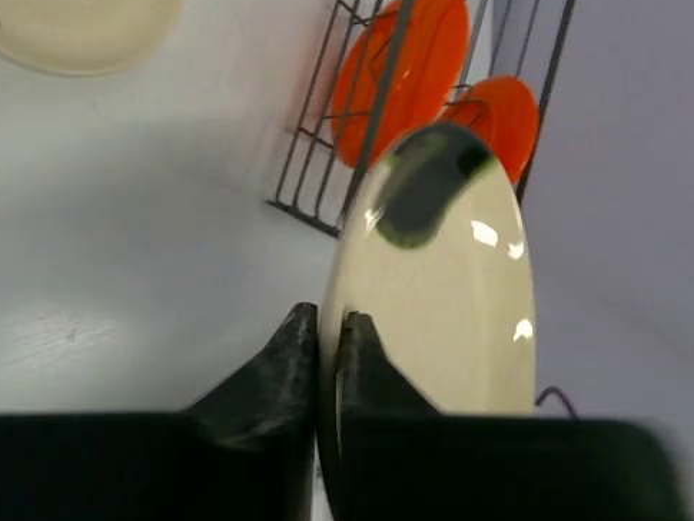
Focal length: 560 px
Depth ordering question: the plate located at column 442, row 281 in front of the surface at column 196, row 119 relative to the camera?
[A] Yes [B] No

A

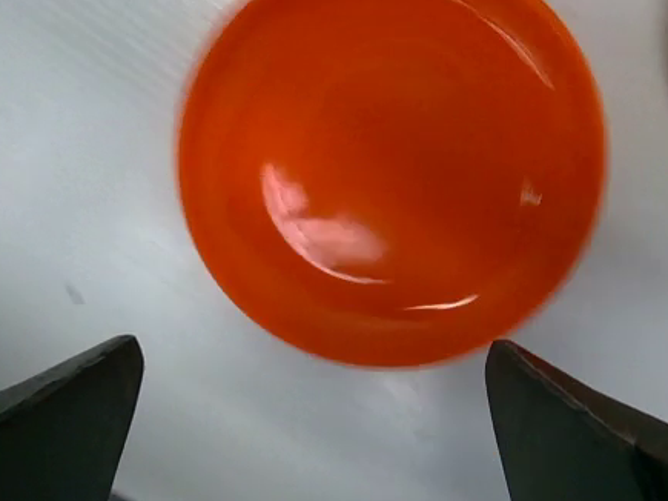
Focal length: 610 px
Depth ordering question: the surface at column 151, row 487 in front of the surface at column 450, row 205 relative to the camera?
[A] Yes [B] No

B

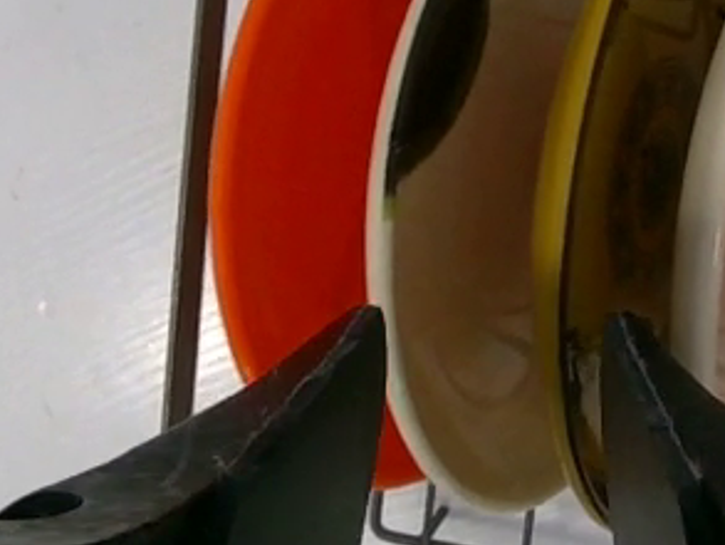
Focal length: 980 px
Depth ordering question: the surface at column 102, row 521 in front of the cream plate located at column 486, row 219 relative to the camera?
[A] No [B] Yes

B

